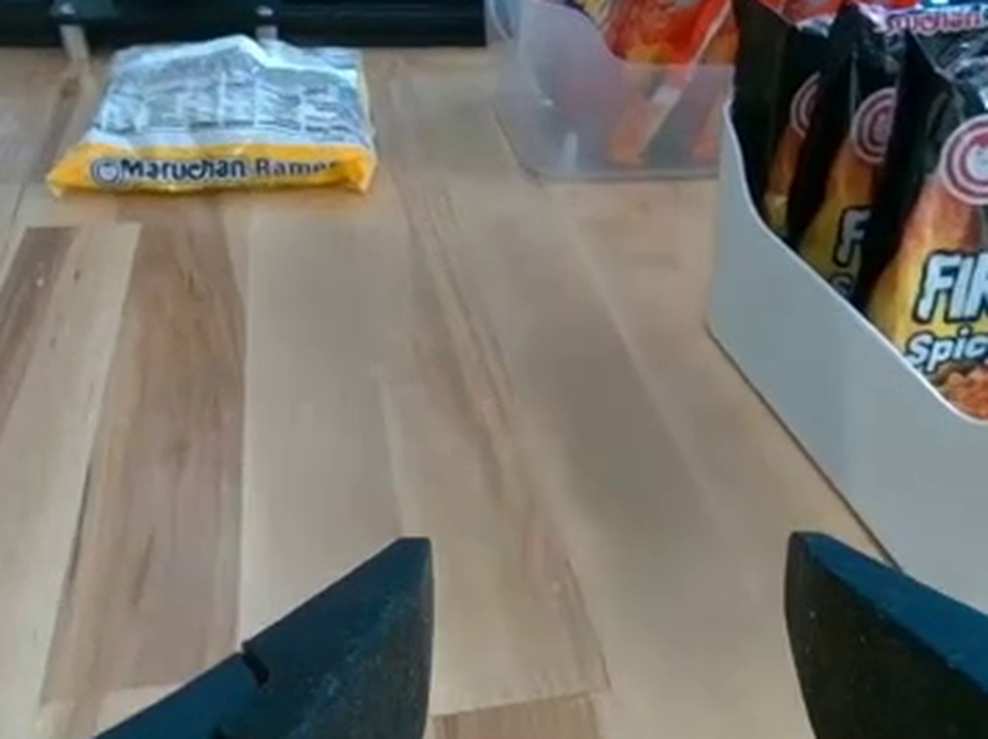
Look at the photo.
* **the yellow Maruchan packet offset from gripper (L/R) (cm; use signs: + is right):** -14.6
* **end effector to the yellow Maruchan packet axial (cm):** 32.2
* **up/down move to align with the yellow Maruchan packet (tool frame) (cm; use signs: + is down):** -4.2
